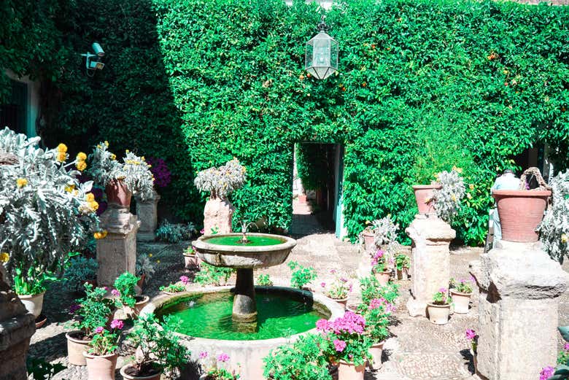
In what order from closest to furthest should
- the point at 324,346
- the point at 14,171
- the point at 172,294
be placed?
the point at 14,171 → the point at 324,346 → the point at 172,294

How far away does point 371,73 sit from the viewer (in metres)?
9.72

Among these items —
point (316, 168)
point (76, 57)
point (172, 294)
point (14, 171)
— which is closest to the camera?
point (14, 171)

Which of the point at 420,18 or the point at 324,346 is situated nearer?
the point at 324,346

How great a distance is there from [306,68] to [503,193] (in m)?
6.29

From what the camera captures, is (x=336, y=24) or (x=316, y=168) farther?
(x=316, y=168)

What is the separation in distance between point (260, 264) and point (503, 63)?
27.6 ft

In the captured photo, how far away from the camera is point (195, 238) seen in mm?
9883

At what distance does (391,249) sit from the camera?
7.18 meters

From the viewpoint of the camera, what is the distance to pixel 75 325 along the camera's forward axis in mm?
3891

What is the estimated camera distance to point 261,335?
169 inches

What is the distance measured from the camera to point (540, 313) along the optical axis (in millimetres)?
3266

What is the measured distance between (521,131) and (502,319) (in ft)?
25.4

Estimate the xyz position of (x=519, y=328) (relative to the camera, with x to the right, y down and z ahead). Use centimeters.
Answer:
(177, 104, 328)

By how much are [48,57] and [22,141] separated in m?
6.36

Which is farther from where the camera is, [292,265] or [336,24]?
[336,24]

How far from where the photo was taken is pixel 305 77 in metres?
9.80

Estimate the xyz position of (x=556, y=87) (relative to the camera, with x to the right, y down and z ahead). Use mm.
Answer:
(6024, -2280, 9656)

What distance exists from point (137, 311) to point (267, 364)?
2.25m

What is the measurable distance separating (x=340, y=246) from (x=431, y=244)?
426 centimetres

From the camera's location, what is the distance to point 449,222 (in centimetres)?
637

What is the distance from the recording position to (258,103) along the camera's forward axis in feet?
32.3

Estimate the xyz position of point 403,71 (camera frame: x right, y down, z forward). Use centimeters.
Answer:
(267, -266, 976)
